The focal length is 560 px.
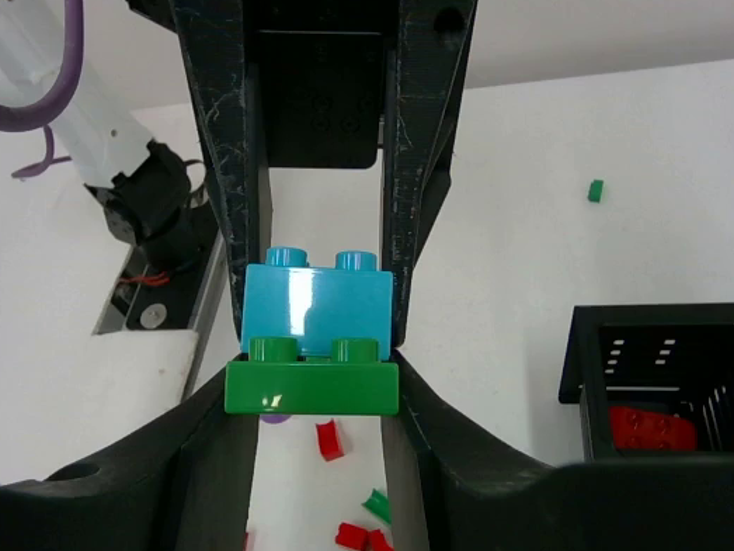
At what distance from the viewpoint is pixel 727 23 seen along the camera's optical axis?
2.174 feet

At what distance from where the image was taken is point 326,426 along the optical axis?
1.502 feet

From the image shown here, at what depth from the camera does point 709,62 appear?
2.171 ft

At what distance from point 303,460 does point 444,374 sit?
0.139 meters

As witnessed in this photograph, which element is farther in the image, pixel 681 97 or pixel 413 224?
pixel 681 97

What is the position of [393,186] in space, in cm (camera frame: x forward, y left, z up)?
(14.3, -0.7, 2.3)

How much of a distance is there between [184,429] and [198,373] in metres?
0.465

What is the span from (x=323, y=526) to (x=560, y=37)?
61.7cm

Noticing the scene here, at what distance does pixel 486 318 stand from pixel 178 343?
0.301 meters

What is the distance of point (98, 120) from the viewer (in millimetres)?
460

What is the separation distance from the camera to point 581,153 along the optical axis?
60.9 cm

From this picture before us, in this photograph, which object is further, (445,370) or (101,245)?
(101,245)

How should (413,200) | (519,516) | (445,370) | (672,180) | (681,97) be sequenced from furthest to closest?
(681,97)
(672,180)
(445,370)
(413,200)
(519,516)

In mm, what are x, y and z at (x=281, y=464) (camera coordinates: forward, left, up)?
(454, 71, -157)

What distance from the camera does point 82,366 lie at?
55.9 centimetres

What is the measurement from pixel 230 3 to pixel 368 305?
0.268 feet

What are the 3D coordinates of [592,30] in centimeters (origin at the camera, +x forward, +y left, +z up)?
(68.3, -27.1, 29.4)

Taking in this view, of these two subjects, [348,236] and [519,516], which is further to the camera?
[348,236]

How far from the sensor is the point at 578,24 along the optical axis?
678mm

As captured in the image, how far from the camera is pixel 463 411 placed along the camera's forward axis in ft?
1.492

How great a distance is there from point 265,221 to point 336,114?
5.2 centimetres

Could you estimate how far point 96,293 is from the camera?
2.043ft

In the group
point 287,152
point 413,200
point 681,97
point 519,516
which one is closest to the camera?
point 519,516
